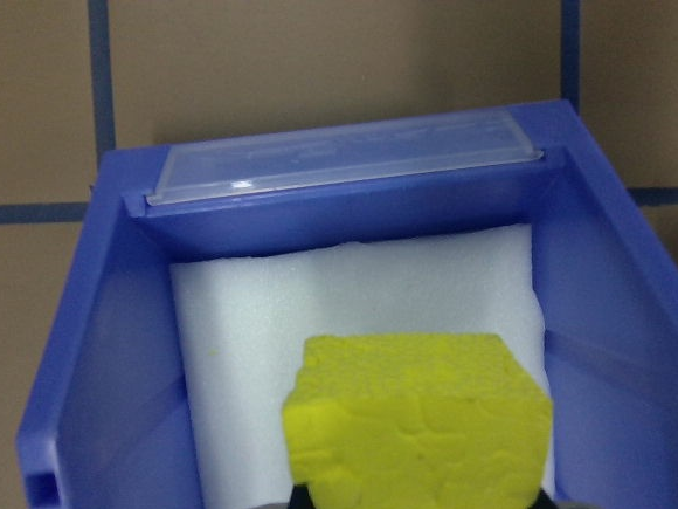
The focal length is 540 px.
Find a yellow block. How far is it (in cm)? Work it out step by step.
Pixel: (417, 432)
Edges: (289, 447), (547, 447)
Size in the image = 547 − 289 = 258 px
Real size ≈ 5.7 cm
Distance = focal length × real size / size in the image = 540 × 5.7 / 258 = 11.9 cm
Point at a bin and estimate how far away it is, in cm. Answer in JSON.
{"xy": [636, 357], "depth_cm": 18.3}
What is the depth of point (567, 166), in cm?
21.3
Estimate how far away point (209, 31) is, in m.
0.270
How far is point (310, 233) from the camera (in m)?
0.243
